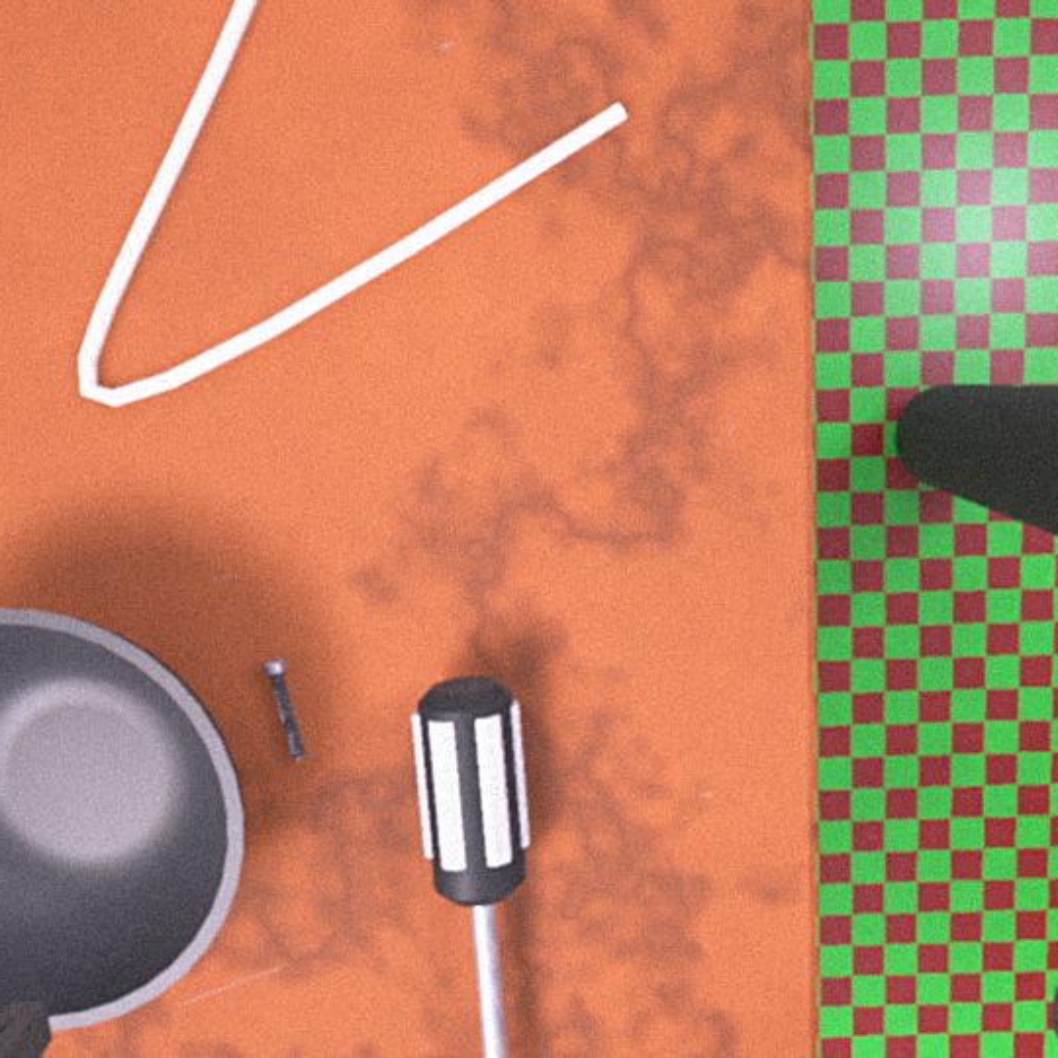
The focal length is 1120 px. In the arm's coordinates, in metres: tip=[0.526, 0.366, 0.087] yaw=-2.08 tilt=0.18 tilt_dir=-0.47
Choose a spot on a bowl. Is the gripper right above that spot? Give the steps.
Bowl: at (85, 819)
Where the gripper would land: (609, 668)
Gap right in the image ≈ -0.115 m
Gap up in the image ≈ -0.032 m
Image right, in the arm's axes = (cos(yaw), sin(yaw)) = (cos(-2.08), sin(-2.08)) = (-0.487, -0.873)
Image up, in the arm's axes = (-sin(yaw), cos(yaw)) = (0.873, -0.487)
Move = gap right * image right + gap up * image up = -0.115 * (-0.487, -0.873) + (-0.032) * (0.873, -0.487) = (0.028, 0.116) m
New position = tip + move = (0.526, 0.366) + (0.028, 0.116) = (0.554, 0.482) m
Length of the move = sqrt(0.028^2 + 0.116^2) = 0.119 m
Lined up (within 0.02 m)? 0.119 >= 0.02, so no
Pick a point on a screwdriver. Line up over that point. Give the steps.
Screwdriver: at (475, 817)
Where the gripper would land: (609, 668)
Gap right in the image ≈ -0.027 m
Gap up in the image ≈ -0.026 m
Image right, in the arm's axes = (cos(yaw), sin(yaw)) = (cos(-2.08), sin(-2.08)) = (-0.487, -0.873)
Image up, in the arm's axes = (-sin(yaw), cos(yaw)) = (0.873, -0.487)
Move = gap right * image right + gap up * image up = -0.027 * (-0.487, -0.873) + (-0.026) * (0.873, -0.487) = (-0.010, 0.036) m
New position = tip + move = (0.526, 0.366) + (-0.010, 0.036) = (0.516, 0.402) m
Length of the move = sqrt((-0.010)^2 + 0.036^2) = 0.037 m
Already lined up (within 0.02 m)? 0.037 >= 0.02, so no
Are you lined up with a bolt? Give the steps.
Bolt: at (285, 706)
Where the gripper would land: (609, 668)
Gap right in the image ≈ -0.070 m
Gap up in the image ≈ -0.007 m
Image right, in the arm's axes = (cos(yaw), sin(yaw)) = (cos(-2.08), sin(-2.08)) = (-0.487, -0.873)
Image up, in the arm's axes = (-sin(yaw), cos(yaw)) = (0.873, -0.487)
Move = gap right * image right + gap up * image up = -0.070 * (-0.487, -0.873) + (-0.007) * (0.873, -0.487) = (0.028, 0.065) m
New position = tip + move = (0.526, 0.366) + (0.028, 0.065) = (0.554, 0.431) m
Length of the move = sqrt(0.028^2 + 0.065^2) = 0.071 m
Lined up (within 0.02 m)? 0.071 >= 0.02, so no
